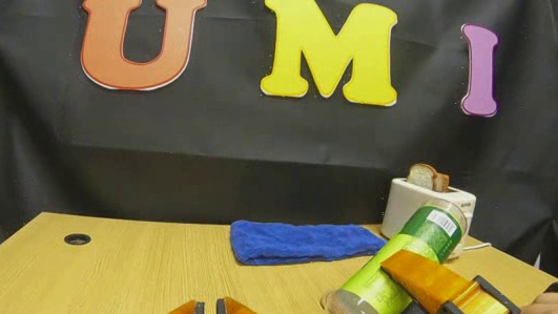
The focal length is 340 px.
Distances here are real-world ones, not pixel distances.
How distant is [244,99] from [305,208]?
0.31 metres

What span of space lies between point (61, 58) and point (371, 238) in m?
0.83

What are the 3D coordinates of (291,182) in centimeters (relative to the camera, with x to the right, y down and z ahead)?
(2.9, 6.3, 74.3)

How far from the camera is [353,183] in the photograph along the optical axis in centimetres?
77.0

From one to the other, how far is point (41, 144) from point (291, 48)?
0.64 meters

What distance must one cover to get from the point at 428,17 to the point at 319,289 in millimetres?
806

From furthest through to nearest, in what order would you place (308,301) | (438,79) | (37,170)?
(438,79) → (37,170) → (308,301)

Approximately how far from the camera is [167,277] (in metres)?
0.47

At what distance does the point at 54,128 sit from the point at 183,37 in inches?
15.25

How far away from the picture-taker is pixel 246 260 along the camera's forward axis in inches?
21.71

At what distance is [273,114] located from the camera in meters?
0.73

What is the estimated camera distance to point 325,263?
0.59 metres

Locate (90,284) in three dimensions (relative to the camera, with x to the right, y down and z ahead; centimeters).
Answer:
(-26.5, 21.3, 39.9)

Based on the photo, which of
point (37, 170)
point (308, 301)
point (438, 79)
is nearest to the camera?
point (308, 301)

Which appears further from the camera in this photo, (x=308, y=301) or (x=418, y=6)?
(x=418, y=6)

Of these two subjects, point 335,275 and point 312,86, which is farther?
point 312,86

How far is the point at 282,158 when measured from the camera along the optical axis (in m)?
0.73

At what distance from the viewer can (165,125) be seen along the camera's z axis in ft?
2.27

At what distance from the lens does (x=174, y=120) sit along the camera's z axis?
0.70m

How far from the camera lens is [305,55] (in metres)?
0.74

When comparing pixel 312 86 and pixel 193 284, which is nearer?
pixel 193 284

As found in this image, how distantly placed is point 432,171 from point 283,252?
371 mm

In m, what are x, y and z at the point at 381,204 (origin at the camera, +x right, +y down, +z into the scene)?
(0.256, 0.127, 0.791)
